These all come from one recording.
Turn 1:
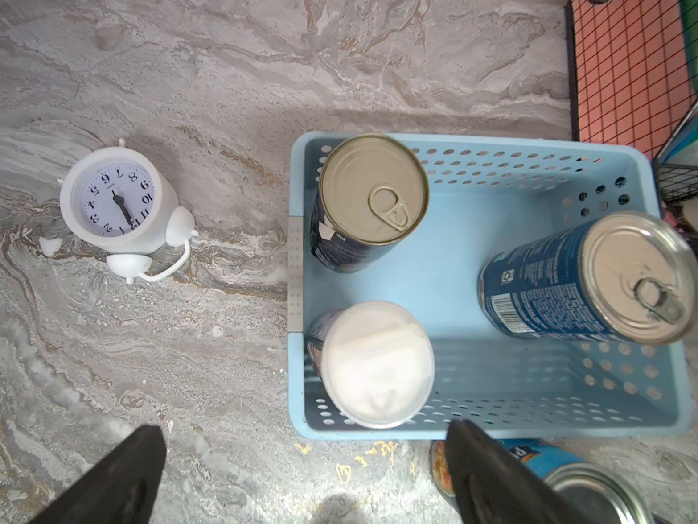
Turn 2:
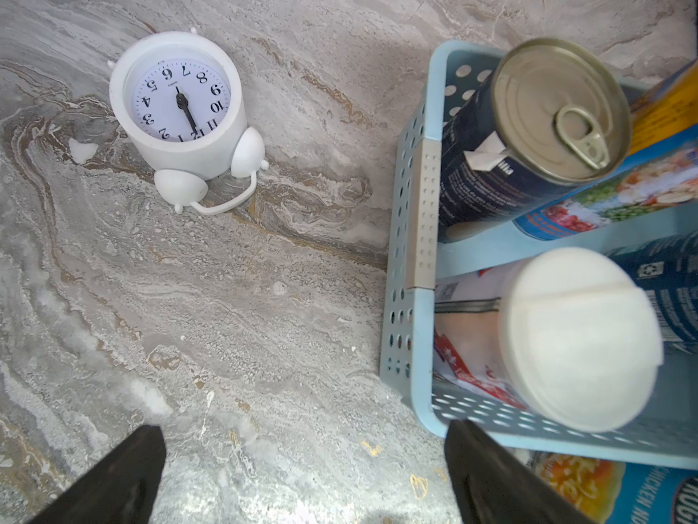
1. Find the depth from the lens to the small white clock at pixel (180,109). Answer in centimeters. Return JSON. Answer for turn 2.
{"estimate_cm": 21.1}
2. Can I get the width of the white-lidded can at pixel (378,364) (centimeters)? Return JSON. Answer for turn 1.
{"estimate_cm": 6.5}
